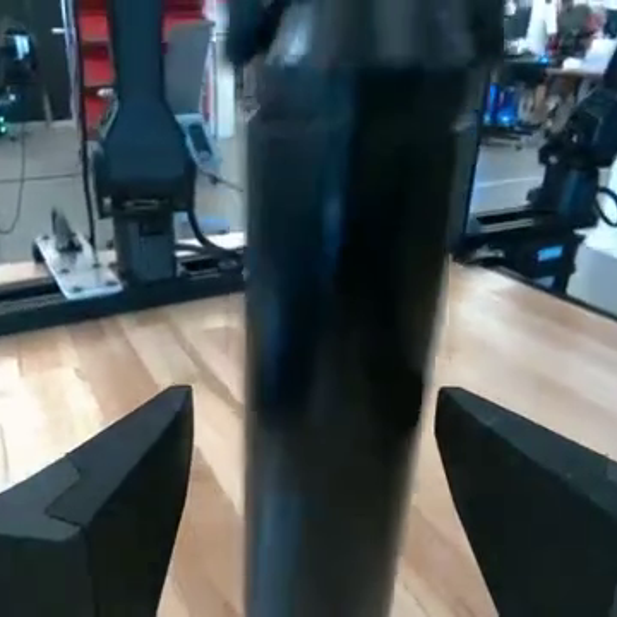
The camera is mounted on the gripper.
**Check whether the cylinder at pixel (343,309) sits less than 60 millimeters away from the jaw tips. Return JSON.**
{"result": true}

